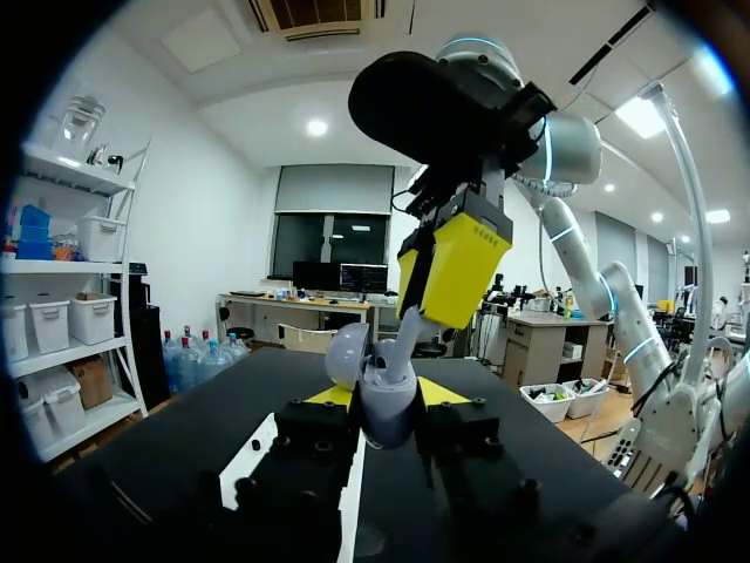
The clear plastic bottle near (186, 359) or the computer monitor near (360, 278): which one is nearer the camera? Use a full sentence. Of the two, the clear plastic bottle near (186, 359) and the computer monitor near (360, 278), the one nearest the camera is the clear plastic bottle.
